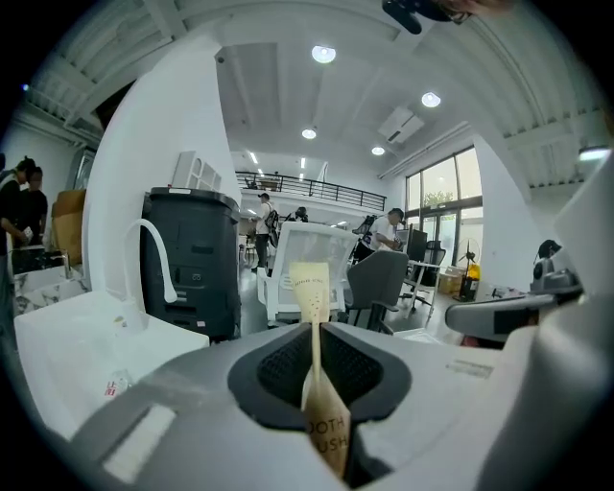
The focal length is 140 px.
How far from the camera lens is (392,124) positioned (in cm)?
310.8

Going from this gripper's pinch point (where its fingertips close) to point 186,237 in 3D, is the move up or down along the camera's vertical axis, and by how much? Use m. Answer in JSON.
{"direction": "up", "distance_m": 0.118}

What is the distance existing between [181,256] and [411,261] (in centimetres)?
219.9

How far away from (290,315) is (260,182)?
227.73 inches

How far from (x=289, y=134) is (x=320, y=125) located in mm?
1218

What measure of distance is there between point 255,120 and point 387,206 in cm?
608.0

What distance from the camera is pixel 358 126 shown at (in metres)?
3.901

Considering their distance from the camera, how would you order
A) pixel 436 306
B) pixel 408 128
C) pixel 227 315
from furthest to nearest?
pixel 408 128
pixel 436 306
pixel 227 315

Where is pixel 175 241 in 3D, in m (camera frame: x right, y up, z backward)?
(-0.715, 0.044, -0.609)

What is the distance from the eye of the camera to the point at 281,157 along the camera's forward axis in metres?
5.221

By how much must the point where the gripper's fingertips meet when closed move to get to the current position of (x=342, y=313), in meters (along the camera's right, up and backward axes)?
(0.200, -0.343, -0.735)

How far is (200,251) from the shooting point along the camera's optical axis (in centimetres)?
67.4

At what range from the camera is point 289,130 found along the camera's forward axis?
4.465 metres

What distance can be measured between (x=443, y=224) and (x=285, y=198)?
212.67 inches

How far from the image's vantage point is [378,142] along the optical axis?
4.328 meters

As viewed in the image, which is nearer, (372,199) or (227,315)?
(227,315)

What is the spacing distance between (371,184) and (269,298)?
6.168 m

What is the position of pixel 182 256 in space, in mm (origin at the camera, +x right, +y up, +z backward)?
(-678, -38, -631)

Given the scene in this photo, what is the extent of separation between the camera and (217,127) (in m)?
1.955

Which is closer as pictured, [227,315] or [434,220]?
[227,315]

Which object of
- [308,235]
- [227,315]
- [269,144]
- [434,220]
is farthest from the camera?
[269,144]

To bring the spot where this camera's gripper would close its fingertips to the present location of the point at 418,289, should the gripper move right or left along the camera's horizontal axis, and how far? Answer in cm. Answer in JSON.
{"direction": "right", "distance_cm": 136.5}

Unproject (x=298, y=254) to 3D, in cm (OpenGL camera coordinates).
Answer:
(-5.4, -2.7, -73.8)

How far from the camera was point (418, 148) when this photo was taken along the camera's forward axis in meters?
3.422

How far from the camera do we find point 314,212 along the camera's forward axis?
558.5cm

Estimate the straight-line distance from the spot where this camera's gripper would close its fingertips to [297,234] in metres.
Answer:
0.588
